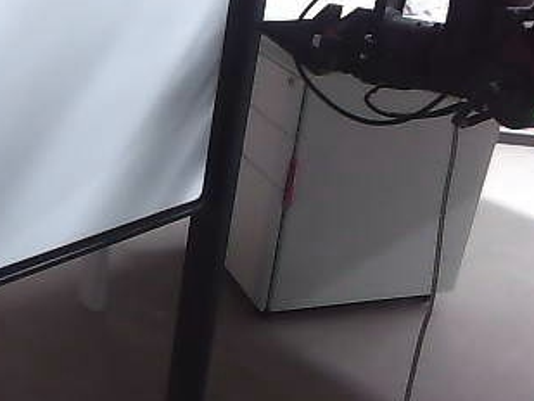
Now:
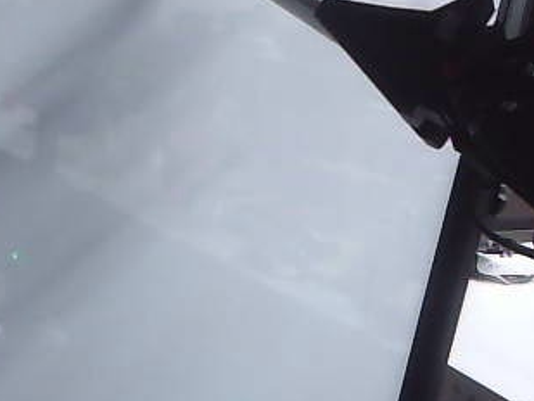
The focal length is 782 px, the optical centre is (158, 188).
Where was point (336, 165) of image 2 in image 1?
out of view
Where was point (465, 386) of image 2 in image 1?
hidden
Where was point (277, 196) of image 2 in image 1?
out of view
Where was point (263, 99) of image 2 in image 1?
out of view
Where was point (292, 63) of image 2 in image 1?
out of view
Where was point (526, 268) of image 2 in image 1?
out of view
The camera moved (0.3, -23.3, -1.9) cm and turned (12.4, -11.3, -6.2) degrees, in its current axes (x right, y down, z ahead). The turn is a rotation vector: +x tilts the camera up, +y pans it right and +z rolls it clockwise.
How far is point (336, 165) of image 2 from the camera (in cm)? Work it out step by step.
Match in image 1: out of view, so can't triangulate
Depth by eye ≈ 56.9 cm
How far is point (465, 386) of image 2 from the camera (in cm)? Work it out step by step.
Match in image 1: hidden, so can't triangulate
Depth by eye ≈ 123.6 cm
